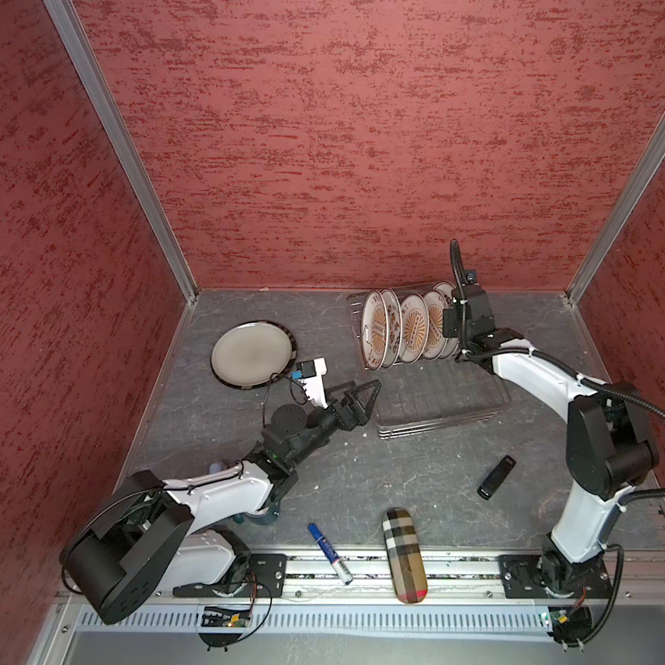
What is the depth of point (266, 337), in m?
1.10
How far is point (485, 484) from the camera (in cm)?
83.3
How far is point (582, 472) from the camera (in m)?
0.53
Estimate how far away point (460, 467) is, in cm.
89.7
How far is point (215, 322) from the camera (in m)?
1.17
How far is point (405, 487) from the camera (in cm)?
86.3
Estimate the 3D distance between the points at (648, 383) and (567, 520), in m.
0.52
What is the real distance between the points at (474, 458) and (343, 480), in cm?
30.1
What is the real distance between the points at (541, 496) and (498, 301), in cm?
58.6
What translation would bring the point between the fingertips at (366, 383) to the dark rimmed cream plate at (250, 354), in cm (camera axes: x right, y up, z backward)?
-30.6, 4.0, -26.5
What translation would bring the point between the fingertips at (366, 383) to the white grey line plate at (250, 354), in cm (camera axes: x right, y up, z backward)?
-30.7, 4.1, -26.6
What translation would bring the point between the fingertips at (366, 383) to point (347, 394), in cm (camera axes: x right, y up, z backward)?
-3.3, -0.6, 9.7
